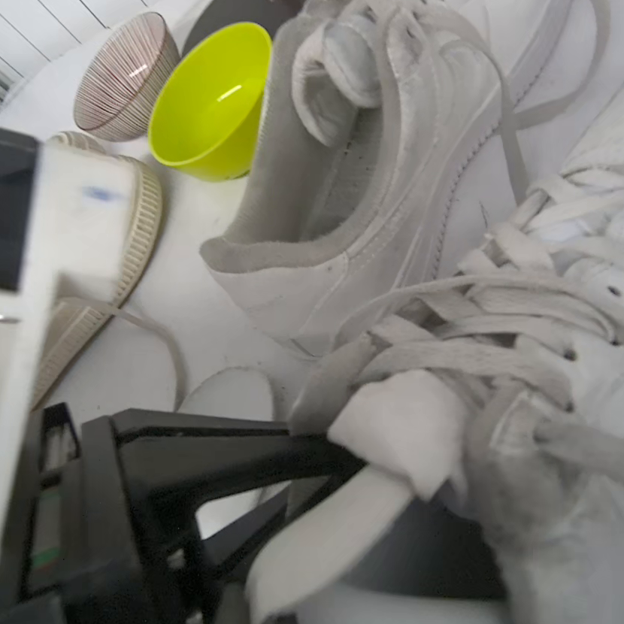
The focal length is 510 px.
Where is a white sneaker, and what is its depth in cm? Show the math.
Location: (382, 93)
Edges: (295, 19), (471, 156)
Size in the image = sqrt((471 - 295)**2 + (156 - 19)**2) = 223 px
Physical size ~ 9.7 cm
Depth = focal length * physical size / size in the image = 510 * 9.7 / 223 = 22.2 cm
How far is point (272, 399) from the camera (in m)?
0.300
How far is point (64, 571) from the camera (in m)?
0.098
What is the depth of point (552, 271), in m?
0.141
